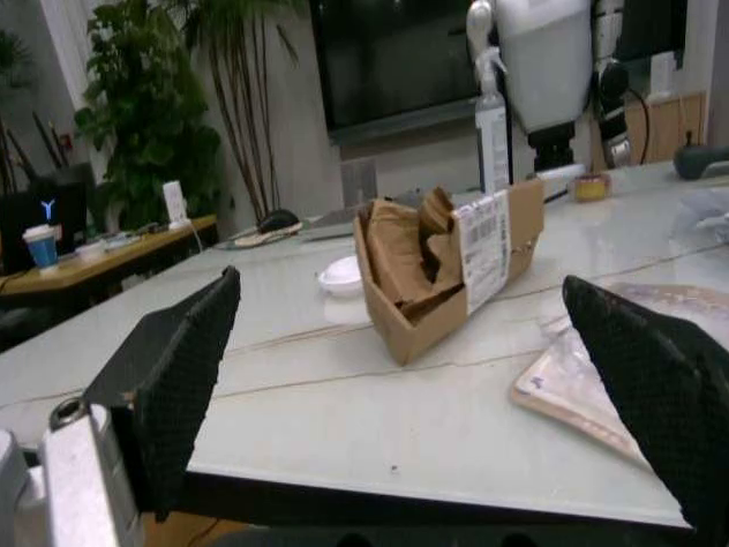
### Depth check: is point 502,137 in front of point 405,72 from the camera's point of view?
yes

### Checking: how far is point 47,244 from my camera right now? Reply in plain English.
The estimated depth of point 47,244 from the camera is 1.3 m.

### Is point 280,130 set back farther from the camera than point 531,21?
yes

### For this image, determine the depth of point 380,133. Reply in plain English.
Point 380,133 is at a depth of 2.4 m.

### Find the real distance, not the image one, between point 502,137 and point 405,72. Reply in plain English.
Taking depth into account, point 502,137 and point 405,72 are 1.7 m apart.

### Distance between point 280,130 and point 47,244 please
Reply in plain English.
The estimated distance from point 47,244 to point 280,130 is 1.7 m.

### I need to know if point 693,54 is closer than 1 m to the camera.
no

